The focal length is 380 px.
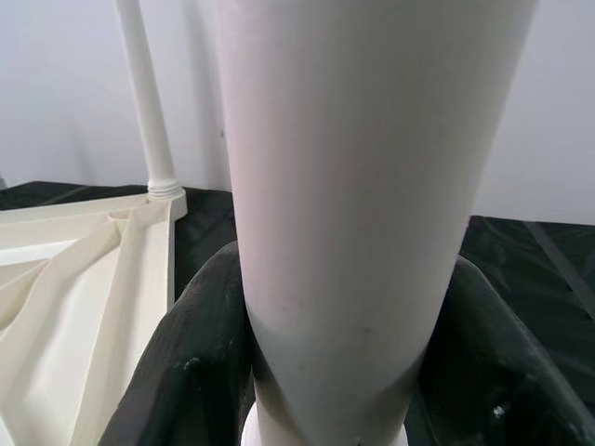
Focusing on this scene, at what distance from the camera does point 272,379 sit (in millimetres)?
65

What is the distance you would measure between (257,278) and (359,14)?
3.9cm

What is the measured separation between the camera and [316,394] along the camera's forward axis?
0.201 feet

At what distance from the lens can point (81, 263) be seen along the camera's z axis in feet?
1.304

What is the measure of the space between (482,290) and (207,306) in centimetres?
4.6

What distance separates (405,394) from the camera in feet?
0.217

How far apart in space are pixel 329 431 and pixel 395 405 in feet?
0.040

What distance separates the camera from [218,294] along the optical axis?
0.064m

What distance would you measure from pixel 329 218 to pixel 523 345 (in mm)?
36

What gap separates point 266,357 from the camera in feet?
0.210

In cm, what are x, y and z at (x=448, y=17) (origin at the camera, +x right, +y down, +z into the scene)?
(1.9, -2.5, 4.7)

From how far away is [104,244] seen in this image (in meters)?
0.427

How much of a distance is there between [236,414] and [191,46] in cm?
55.6

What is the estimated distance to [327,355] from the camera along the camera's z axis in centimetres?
5.7

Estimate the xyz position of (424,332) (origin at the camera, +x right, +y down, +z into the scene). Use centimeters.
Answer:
(2.1, 1.9, 6.2)

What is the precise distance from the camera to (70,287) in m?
0.375

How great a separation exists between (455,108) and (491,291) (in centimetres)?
3.2

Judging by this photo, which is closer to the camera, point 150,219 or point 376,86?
point 376,86

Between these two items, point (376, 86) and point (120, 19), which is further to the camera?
point (120, 19)

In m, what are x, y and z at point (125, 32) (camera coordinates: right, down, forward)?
(-0.193, -0.211, 0.424)

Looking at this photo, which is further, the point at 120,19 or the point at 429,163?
the point at 120,19
